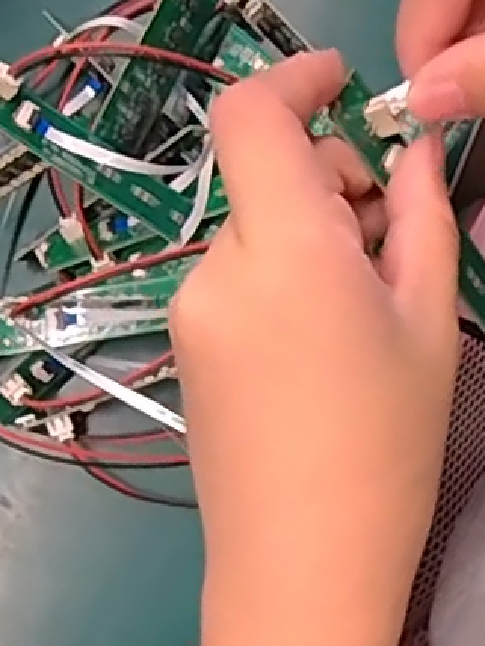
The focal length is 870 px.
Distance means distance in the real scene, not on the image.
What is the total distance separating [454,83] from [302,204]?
0.175ft

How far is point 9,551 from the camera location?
319 mm

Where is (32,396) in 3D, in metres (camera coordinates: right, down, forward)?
(-0.072, 0.025, 0.304)

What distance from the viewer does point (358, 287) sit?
0.558 feet

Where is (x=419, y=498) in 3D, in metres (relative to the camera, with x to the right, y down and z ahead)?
(0.036, 0.036, 0.177)

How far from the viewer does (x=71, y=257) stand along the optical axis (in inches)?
11.96

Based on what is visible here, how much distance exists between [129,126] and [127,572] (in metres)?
0.160

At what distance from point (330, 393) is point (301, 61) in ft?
0.237

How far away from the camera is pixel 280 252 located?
16.7cm

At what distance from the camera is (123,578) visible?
0.321m

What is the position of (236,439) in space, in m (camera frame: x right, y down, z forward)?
(-0.001, 0.025, 0.184)

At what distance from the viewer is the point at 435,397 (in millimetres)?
179

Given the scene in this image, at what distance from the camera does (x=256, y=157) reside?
0.558 feet

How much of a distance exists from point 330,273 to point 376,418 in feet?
0.101

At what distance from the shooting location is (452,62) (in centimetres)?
19.3

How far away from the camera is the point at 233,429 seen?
0.183m
